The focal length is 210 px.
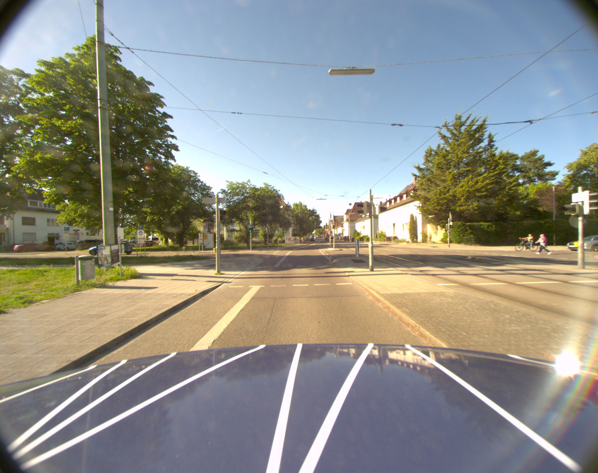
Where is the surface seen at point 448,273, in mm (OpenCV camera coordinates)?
(6204, 1434, 8807)

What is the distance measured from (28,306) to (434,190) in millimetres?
34847

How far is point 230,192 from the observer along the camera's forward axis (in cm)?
2952

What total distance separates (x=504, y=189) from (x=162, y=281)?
33.6m

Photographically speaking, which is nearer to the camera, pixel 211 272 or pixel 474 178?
pixel 211 272

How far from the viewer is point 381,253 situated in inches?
734

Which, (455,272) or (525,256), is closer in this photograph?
(455,272)

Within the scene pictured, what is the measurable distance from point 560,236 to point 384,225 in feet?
95.0

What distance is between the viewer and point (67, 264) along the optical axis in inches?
504

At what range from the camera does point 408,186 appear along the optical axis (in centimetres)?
4919

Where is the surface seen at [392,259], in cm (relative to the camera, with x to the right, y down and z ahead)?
(598, 137, 1362)

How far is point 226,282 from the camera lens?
8.21 meters

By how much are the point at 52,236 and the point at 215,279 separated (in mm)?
53958

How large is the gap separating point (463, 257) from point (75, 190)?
74.9 ft

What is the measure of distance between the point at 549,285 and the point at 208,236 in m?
30.1

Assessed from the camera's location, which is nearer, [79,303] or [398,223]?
[79,303]

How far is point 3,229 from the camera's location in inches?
1345

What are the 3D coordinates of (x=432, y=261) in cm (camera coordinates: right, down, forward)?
(778, 136, 1239)

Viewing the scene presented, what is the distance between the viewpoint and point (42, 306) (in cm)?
511

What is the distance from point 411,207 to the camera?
37.3 m

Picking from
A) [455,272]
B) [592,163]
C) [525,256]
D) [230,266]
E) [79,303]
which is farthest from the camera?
[592,163]

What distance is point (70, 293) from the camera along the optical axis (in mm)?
5979

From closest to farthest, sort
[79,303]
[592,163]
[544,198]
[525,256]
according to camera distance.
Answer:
[79,303]
[525,256]
[592,163]
[544,198]
